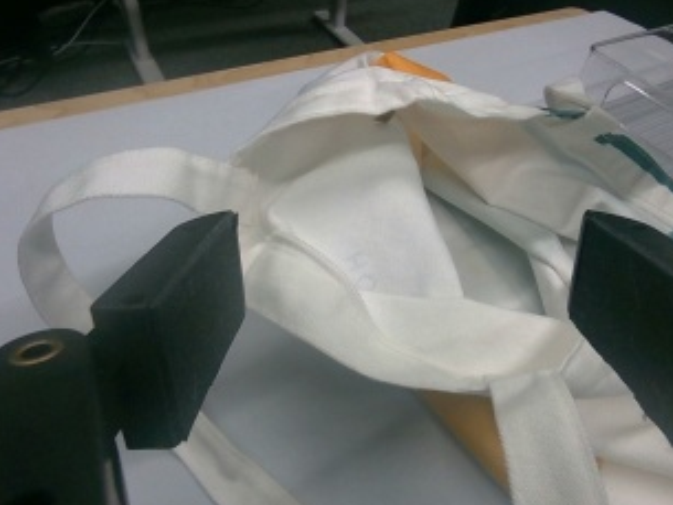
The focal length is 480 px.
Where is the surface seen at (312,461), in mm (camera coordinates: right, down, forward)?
(-11, 99, 227)

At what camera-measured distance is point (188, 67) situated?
5.665ft

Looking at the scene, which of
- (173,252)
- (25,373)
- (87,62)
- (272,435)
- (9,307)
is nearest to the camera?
(25,373)

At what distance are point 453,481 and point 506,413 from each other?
0.106 m

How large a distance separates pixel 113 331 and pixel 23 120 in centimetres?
42.2

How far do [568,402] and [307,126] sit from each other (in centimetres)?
15.5

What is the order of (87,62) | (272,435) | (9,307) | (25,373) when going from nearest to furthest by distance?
(25,373) < (272,435) < (9,307) < (87,62)

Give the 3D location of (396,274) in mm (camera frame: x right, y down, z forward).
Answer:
(27, 10, 214)

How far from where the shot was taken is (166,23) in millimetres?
1935

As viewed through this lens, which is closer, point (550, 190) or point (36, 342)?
point (36, 342)

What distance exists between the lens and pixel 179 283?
0.078 meters

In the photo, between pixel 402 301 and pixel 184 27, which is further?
pixel 184 27

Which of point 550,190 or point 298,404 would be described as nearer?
point 298,404

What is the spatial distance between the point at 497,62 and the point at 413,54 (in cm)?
9.9

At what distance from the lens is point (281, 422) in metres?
0.239

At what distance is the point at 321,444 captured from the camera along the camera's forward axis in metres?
0.233

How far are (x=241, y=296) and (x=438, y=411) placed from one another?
16.1 centimetres

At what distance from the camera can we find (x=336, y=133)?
9.22 inches

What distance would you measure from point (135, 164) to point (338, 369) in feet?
0.469

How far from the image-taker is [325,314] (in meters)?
0.175

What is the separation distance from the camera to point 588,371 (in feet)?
0.553

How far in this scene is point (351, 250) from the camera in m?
0.224

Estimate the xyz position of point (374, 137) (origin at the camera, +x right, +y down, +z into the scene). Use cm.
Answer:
(2.0, -5.9, 24.7)
